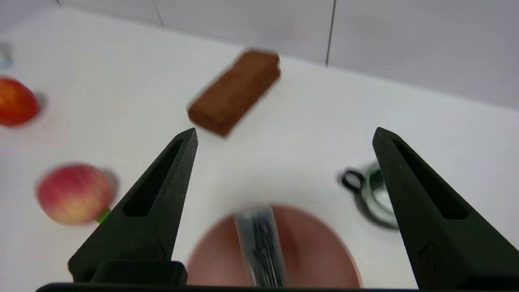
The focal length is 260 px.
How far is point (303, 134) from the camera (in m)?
0.41
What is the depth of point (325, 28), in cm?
45.3
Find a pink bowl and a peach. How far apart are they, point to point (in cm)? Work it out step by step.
Pink bowl: at (319, 264), depth ≈ 25.8 cm
Peach: at (73, 189), depth ≈ 30.3 cm
Gap in the image plane ≈ 28.4 cm
Depth gap = 30.3 - 25.8 = 4.5 cm
Distance = √(gap in the image plane² + depth gap²) = √(28.4² + 4.5²) = 28.8 cm
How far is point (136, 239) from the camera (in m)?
0.07
